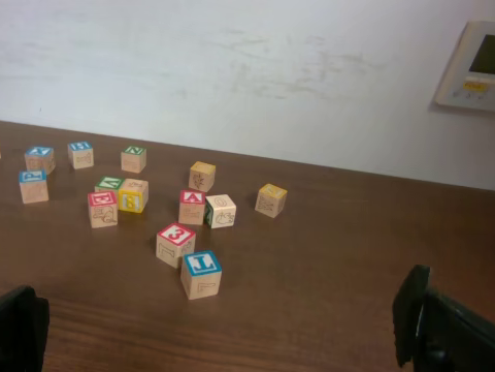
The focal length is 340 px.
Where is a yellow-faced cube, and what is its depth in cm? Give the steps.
Pixel: (272, 195)
Endpoints: (266, 214), (275, 186)
Span in the image = √((275 − 266)² + (214 − 186)²) = 29 px
Real span ≈ 3.9 cm
Depth = focal length × real span ÷ span in the image = 340 × 3.9 ÷ 29 = 45.7 cm
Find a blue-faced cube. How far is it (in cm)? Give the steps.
Pixel: (201, 268)
Endpoints: (197, 253), (205, 296)
Span in the image = √((205 − 197)² + (296 − 253)²) = 44 px
Real span ≈ 4.0 cm
Depth = focal length × real span ÷ span in the image = 340 × 4.0 ÷ 44 = 30.9 cm
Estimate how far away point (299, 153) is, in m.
0.618
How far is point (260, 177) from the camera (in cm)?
55.4
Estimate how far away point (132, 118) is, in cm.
61.7
